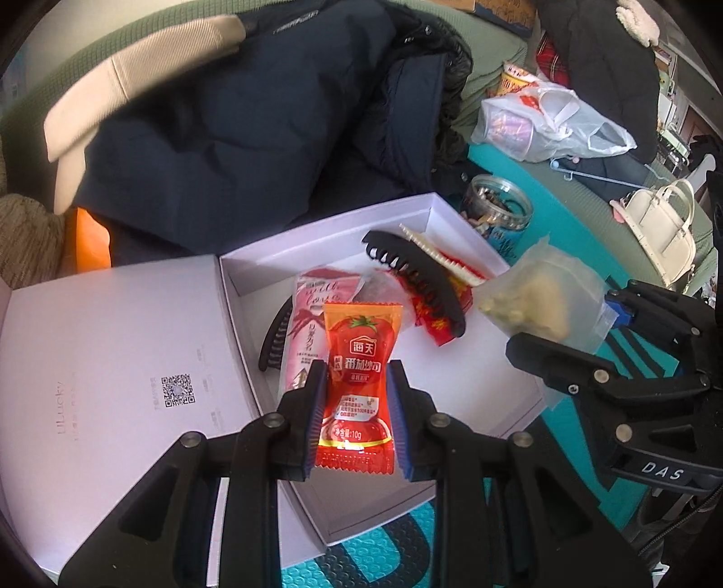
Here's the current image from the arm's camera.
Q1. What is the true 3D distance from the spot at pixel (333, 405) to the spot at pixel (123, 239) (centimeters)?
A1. 22cm

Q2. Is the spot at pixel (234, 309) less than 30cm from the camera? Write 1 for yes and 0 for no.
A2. 1

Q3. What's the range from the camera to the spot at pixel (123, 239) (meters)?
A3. 0.17m

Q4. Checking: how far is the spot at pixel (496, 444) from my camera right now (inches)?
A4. 3in

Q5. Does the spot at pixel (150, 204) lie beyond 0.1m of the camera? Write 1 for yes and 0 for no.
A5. 1

